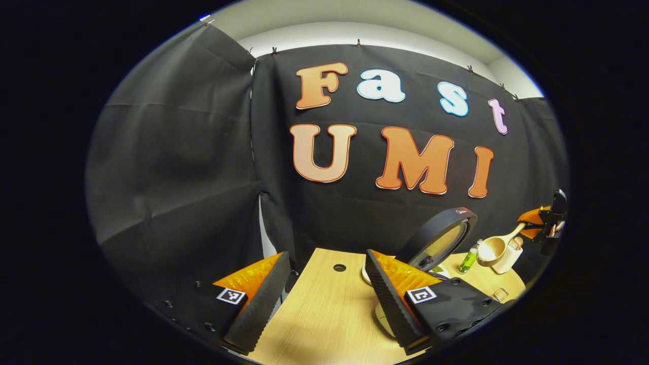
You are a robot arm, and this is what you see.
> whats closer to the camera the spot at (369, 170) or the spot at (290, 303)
The spot at (290, 303)
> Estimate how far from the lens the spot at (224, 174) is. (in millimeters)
Approx. 620 millimetres
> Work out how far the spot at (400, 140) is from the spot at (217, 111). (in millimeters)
Approx. 834 millimetres
